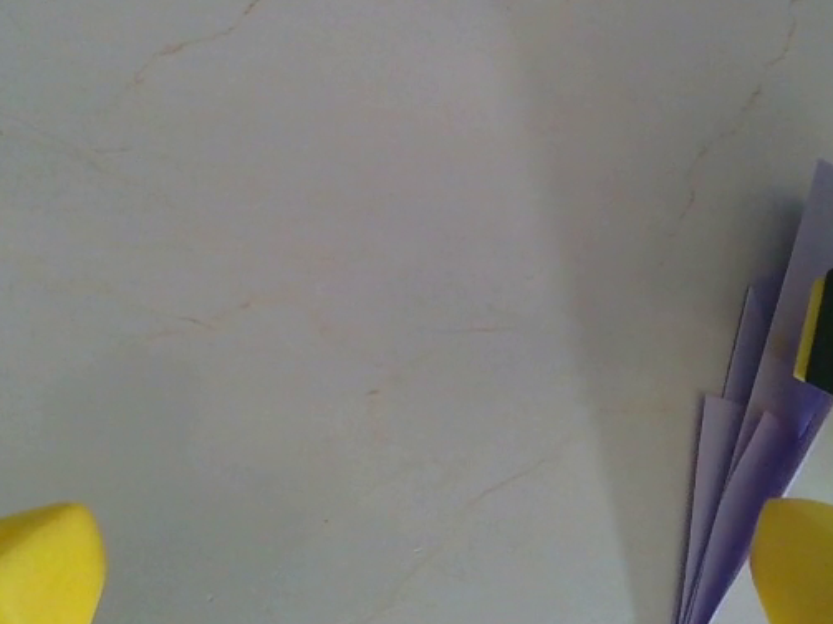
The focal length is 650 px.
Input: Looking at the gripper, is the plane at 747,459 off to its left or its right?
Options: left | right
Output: right
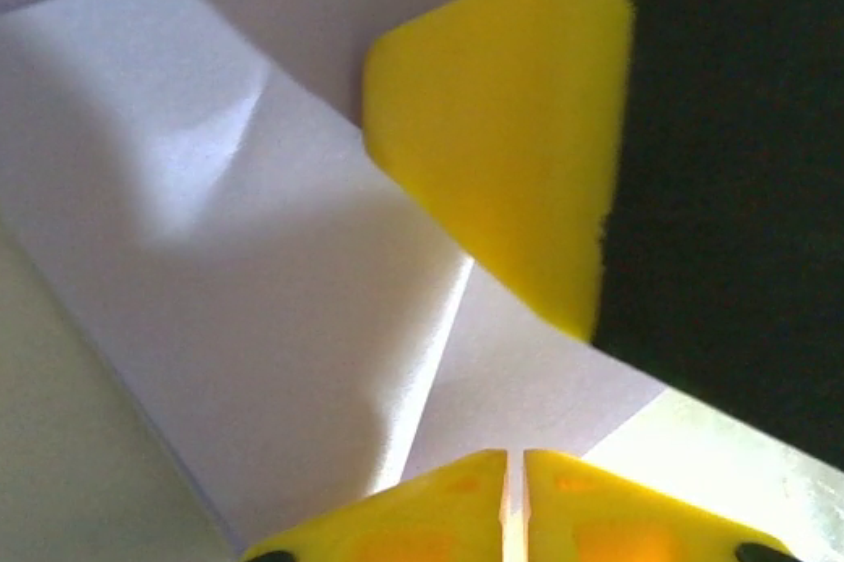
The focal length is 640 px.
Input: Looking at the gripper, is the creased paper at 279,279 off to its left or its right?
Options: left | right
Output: left
